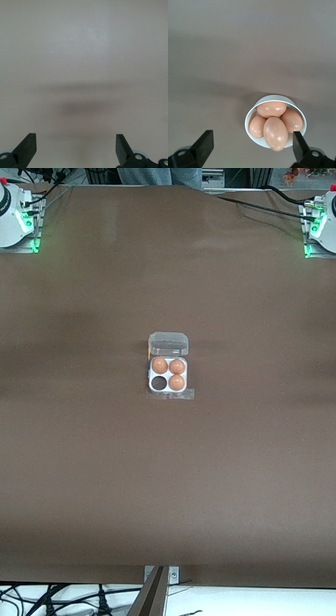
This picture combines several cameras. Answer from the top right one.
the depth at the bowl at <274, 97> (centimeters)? About 25.6 centimeters
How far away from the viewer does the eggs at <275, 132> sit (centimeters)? About 23.4 centimeters
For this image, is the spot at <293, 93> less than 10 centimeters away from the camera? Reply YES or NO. NO
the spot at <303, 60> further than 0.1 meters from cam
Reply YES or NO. YES
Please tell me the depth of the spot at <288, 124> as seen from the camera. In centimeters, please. About 24.9 centimeters
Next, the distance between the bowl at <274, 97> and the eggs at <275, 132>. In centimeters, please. About 6.3 centimeters
